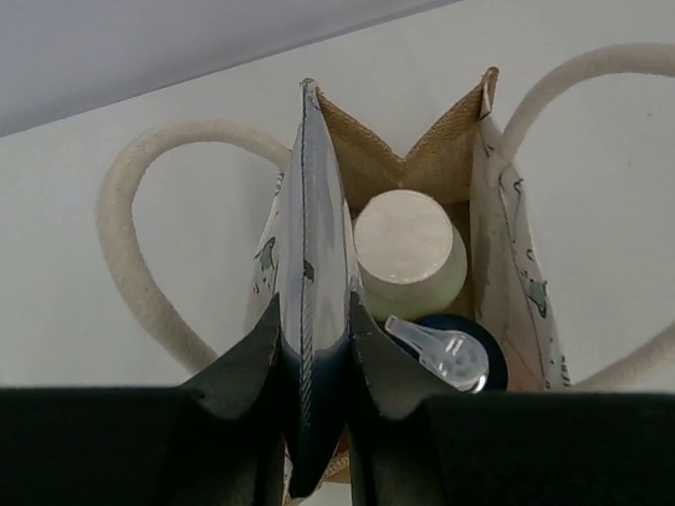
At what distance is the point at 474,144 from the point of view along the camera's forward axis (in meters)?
0.284

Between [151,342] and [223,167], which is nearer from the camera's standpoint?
[151,342]

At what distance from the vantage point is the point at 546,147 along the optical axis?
1.324 ft

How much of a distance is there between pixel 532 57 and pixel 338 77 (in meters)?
0.175

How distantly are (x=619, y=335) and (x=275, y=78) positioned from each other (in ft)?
1.176

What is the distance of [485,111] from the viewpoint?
25.1 centimetres

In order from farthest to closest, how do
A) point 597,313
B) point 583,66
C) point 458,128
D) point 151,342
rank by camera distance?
1. point 151,342
2. point 597,313
3. point 458,128
4. point 583,66

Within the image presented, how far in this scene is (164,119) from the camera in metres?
0.454

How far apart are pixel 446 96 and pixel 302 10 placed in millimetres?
159

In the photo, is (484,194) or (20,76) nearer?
(484,194)

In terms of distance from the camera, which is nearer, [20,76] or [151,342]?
[151,342]

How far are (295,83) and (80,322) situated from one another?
28.3 cm

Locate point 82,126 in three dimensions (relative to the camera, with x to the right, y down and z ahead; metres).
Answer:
(-0.249, -0.124, 0.463)

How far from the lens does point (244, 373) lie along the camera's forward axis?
3.38 inches

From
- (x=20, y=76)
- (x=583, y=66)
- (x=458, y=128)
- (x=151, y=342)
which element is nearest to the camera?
(x=583, y=66)

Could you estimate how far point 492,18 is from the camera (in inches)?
17.80

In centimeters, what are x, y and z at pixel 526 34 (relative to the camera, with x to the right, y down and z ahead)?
(17.3, -20.0, 44.2)

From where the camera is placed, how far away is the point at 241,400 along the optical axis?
71 mm

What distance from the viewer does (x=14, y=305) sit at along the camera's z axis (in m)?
0.409

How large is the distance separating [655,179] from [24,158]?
0.561m

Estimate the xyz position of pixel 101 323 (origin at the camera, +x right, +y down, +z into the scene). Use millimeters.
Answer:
(-195, 58, 395)

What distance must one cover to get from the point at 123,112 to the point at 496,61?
354 millimetres

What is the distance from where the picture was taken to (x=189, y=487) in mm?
44
